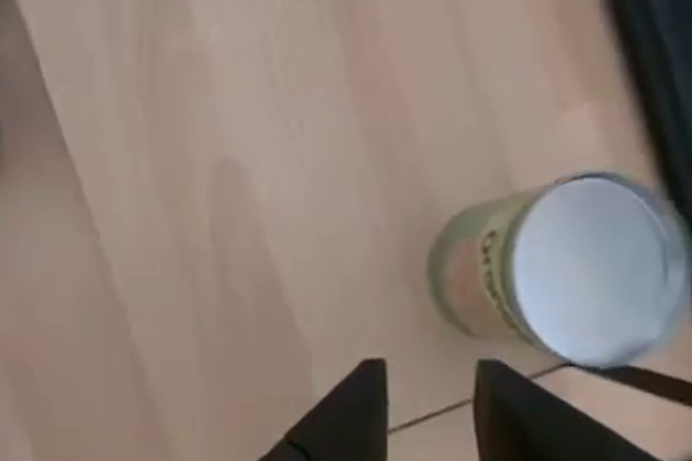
Question: The silver-topped can seen at (585, 271): still ahead of the fingertips after they advance 2 inches in the direction they face?
Answer: Yes.

Question: From the jaws, how far left or right is the silver-topped can seen at (585, 271)?
Answer: 2.5 inches right.

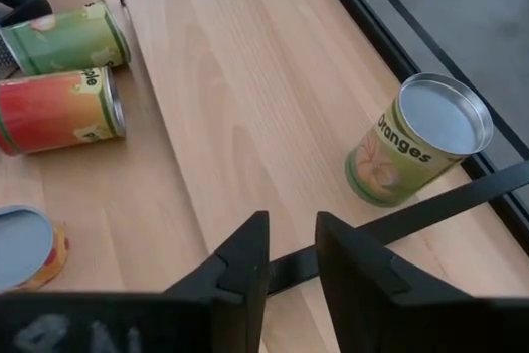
Question: The black rod seen at (464, 190): still ahead of the fingertips after they advance 4 inches in the direction they face?
Answer: No.

Question: From the jaws, how far left or right is the black rod seen at (464, 190)?
Answer: 3.3 inches right.

